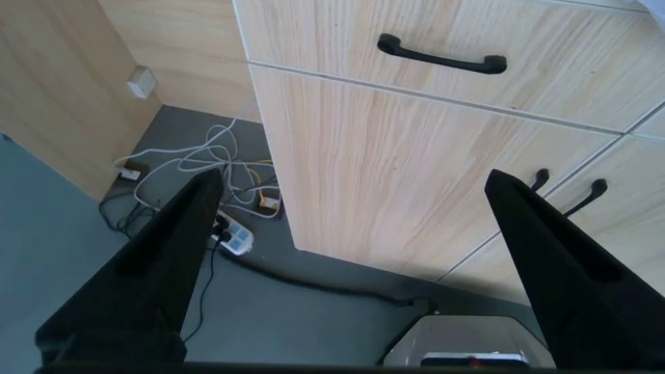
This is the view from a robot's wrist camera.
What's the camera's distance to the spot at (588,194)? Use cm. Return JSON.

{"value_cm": 49.4}

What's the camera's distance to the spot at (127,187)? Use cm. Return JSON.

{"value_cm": 113.9}

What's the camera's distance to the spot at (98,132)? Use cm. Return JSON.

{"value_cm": 105.0}

